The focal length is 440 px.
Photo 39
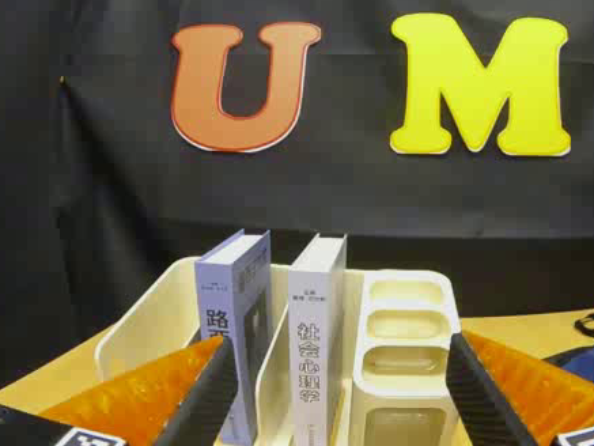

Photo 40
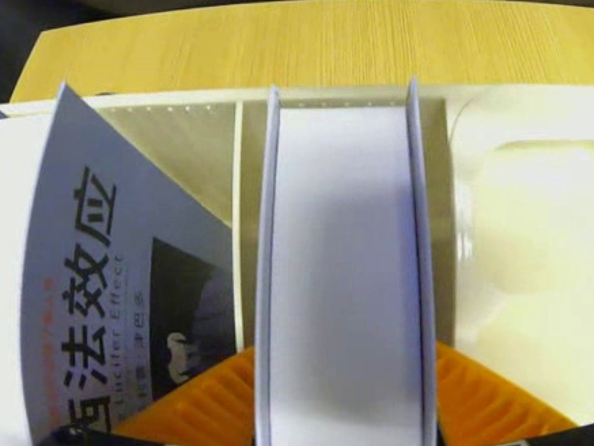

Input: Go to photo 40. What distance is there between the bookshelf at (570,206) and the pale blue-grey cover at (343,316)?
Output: 128 millimetres
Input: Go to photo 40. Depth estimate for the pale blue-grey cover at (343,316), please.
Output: 93 millimetres
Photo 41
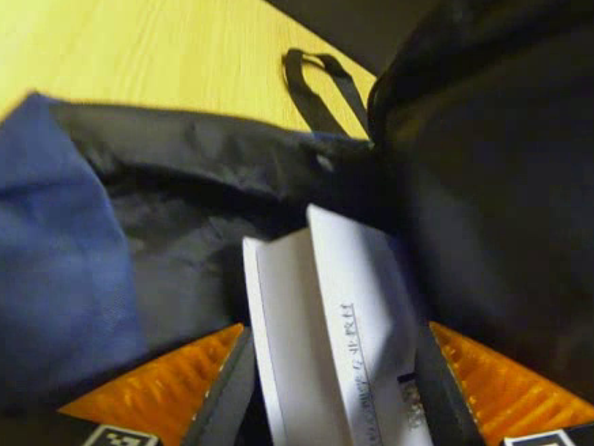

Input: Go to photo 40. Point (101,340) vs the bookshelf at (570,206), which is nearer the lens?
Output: point (101,340)
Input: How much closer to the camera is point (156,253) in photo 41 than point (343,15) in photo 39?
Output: 580 millimetres
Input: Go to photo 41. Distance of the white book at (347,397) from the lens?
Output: 120 millimetres
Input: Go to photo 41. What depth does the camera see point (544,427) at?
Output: 79 millimetres
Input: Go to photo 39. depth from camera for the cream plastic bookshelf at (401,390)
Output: 336 millimetres
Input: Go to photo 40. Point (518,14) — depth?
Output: 379 millimetres
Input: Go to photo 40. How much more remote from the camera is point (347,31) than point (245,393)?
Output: 287 millimetres
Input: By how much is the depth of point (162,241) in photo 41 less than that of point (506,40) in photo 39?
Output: 515 millimetres
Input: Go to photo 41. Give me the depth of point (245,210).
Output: 183 millimetres
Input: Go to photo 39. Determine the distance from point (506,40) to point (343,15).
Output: 320 millimetres
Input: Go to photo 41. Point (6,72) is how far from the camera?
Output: 162 millimetres
